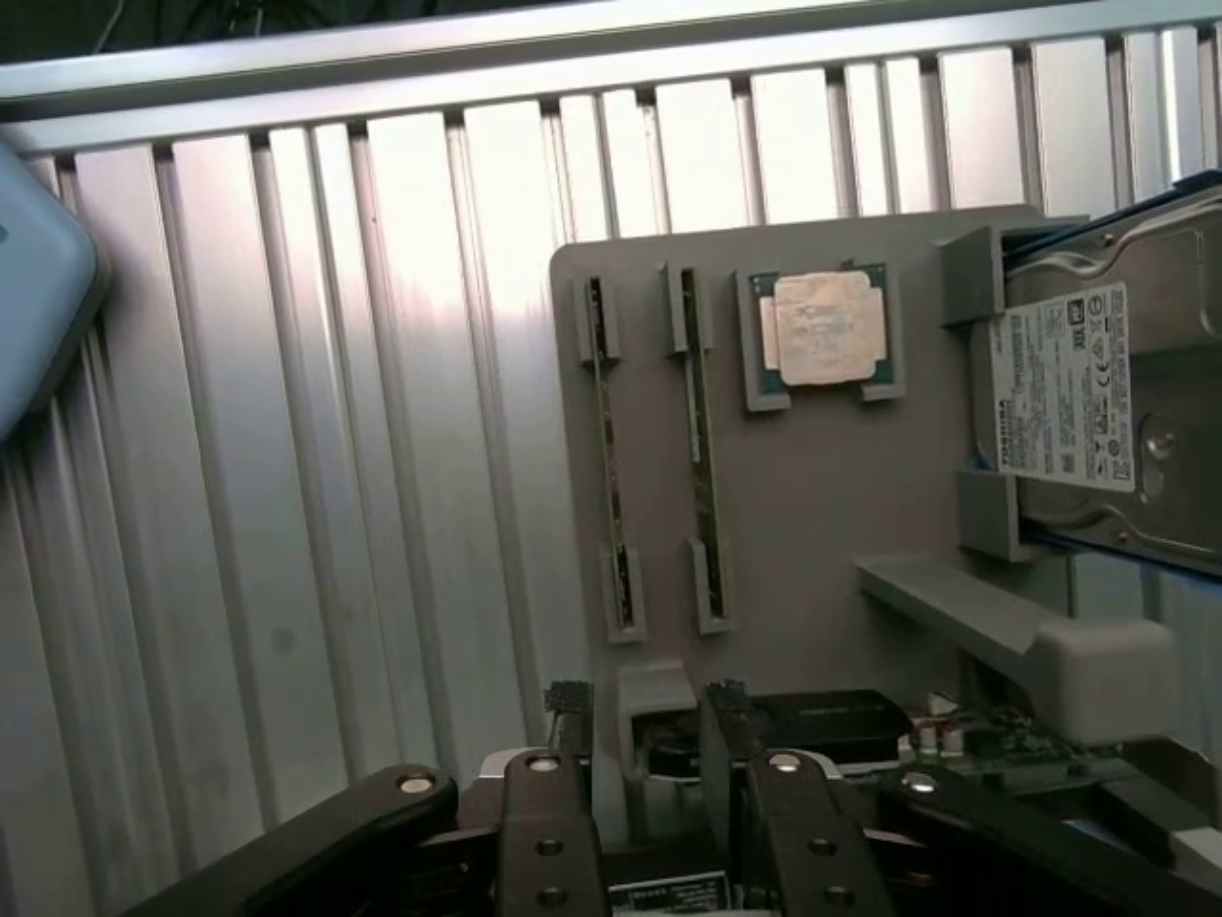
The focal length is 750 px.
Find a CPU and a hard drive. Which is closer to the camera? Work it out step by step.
CPU: pixel (827, 331), depth ≈ 29.7 cm
Hard drive: pixel (1096, 390), depth ≈ 23.1 cm
Depths: 23.1 < 29.7
Closer to the camera: hard drive
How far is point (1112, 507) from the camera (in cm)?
23.1
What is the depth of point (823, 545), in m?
0.316
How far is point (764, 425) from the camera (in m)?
0.311
